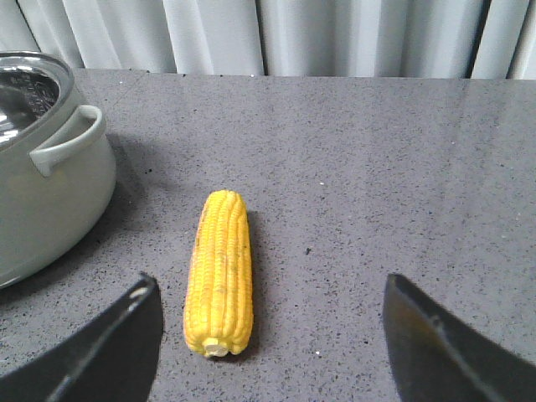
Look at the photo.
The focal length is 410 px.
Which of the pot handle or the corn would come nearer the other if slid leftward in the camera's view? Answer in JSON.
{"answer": "the corn"}
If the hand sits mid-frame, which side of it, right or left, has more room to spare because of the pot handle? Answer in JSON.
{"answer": "right"}
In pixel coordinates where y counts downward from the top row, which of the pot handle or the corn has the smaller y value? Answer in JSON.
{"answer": "the pot handle"}
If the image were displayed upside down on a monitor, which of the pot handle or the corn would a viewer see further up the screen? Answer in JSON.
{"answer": "the corn"}
